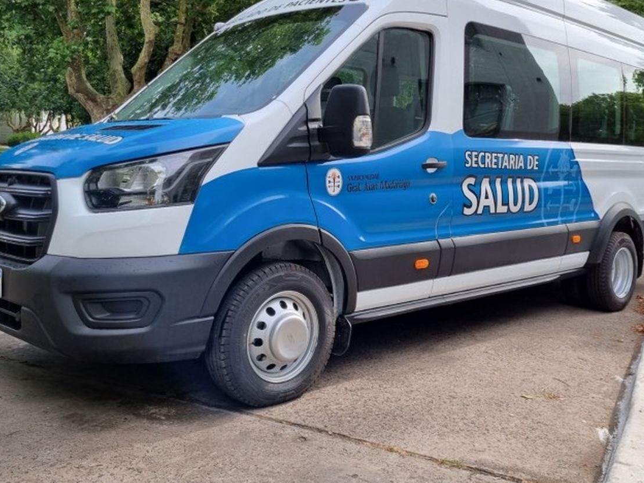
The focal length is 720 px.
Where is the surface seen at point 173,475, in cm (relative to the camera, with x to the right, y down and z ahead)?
(-62, 97, 304)

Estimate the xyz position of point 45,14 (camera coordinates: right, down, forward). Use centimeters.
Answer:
(-630, -517, 1616)

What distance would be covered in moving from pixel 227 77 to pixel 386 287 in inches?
62.5

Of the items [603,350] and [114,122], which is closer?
[114,122]

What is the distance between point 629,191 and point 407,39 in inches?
136

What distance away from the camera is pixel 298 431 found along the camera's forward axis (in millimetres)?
3543

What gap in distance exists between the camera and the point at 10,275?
352cm

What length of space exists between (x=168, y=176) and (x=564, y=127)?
3.71 meters

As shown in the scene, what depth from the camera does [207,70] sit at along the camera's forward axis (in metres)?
4.51

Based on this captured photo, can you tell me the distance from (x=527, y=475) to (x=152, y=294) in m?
1.86

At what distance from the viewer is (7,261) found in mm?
3649

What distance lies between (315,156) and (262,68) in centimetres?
71

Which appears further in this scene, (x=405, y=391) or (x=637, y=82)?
(x=637, y=82)

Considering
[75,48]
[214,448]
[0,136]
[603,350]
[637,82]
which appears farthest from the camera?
[0,136]

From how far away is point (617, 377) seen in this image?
185 inches

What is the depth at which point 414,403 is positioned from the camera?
398cm

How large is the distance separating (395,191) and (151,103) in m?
1.64

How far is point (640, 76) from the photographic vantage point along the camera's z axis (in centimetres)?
698

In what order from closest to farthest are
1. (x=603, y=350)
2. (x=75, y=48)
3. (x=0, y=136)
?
(x=603, y=350), (x=75, y=48), (x=0, y=136)

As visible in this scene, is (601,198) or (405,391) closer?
(405,391)

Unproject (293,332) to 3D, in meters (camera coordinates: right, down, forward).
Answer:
(-0.15, 0.48, 3.84)

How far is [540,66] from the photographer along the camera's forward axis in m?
5.51

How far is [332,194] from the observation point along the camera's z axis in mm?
3951
